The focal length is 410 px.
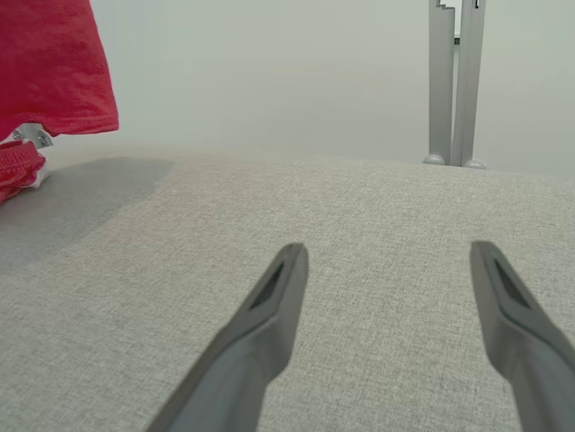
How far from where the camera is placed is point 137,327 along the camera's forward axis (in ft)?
0.818

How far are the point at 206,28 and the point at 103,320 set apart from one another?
65.2 centimetres

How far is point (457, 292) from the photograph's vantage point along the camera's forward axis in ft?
0.712

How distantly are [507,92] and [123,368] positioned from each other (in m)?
0.589

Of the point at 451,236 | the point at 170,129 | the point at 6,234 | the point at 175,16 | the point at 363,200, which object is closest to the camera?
the point at 451,236

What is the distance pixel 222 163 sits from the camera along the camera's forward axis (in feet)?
1.472

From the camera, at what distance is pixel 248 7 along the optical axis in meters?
0.717

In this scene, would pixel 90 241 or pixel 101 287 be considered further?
pixel 90 241

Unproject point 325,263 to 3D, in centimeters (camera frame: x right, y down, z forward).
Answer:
(2.4, 3.0, 26.2)

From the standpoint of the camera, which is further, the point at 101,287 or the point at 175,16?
the point at 175,16

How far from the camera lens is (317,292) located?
0.241 meters

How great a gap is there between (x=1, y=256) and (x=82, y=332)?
140 millimetres

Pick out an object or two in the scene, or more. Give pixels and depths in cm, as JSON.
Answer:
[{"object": "grey upright post", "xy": [441, 56], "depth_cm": 59.4}]

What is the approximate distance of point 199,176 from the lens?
422mm

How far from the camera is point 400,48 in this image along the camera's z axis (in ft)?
2.041

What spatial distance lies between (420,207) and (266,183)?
0.145 meters

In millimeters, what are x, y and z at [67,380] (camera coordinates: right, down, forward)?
(-109, 83, 229)

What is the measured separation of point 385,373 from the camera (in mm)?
186
